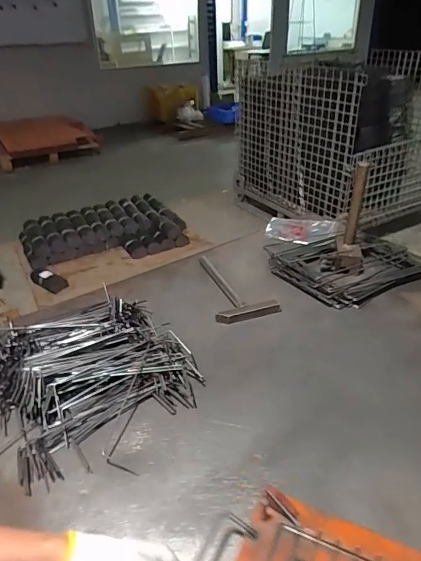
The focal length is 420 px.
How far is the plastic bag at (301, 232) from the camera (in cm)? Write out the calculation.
Edge pixels: (265, 230), (336, 233)
Physical size across the line of sight: about 19.0 cm
Size in pixels = sqrt((336 - 265)^2 + (233 - 230)^2) = 71 px
Distance = focal length * physical size / size in pixels = 420 * 19.0 / 71 = 112.4 cm
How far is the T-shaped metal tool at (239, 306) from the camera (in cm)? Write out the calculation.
Edge pixels: (199, 259), (281, 310)
Physical size across the line of sight: about 21.0 cm
Size in pixels = sqrt((281 - 199)^2 + (310 - 259)^2) = 97 px
Distance = focal length * physical size / size in pixels = 420 * 21.0 / 97 = 90.9 cm
